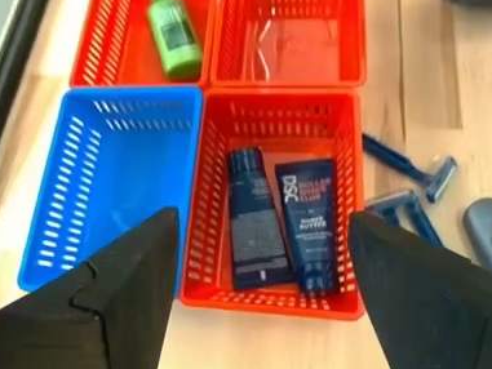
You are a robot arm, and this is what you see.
One person says the dark blue tube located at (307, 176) is left of the green bottle located at (173, 32) in the camera view; another says right. Which word did the correct person use: left or right?
Answer: right
To come at the green bottle located at (173, 32) from its side facing away from the gripper, should you approach it from its right or left, in the camera's view?
Answer: left
If paint floods the photo upward from the bottom, does the dark blue tube stay clear of it longer than the green bottle located at (173, 32)?
Answer: no
